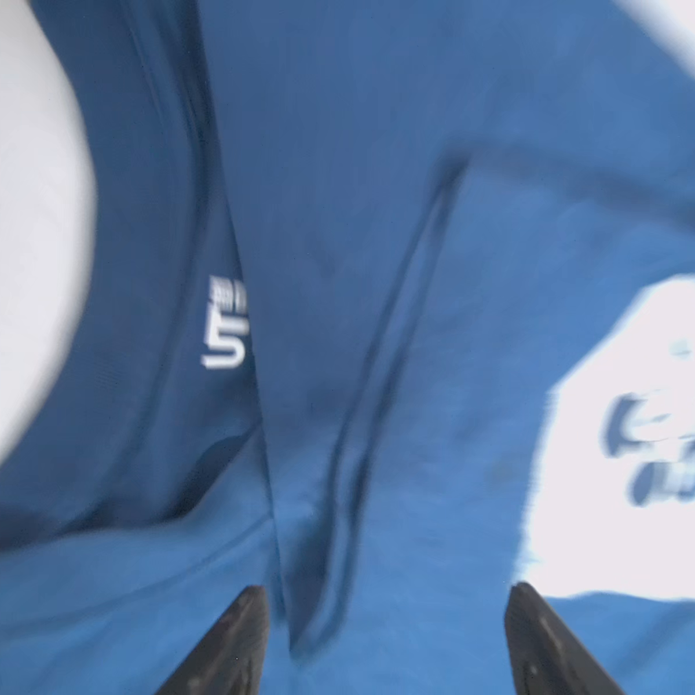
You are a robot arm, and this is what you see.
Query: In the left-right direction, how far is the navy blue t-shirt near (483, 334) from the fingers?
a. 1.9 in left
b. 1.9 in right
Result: b.
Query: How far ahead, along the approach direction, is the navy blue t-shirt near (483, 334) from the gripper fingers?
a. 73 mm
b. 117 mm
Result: a.
